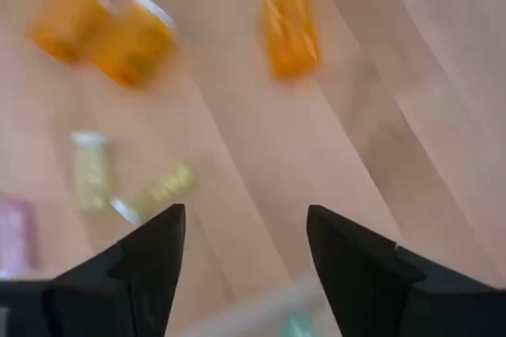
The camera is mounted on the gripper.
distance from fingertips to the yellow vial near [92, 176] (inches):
7.1
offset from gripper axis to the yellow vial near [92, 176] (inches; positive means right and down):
-4.5, 1.5
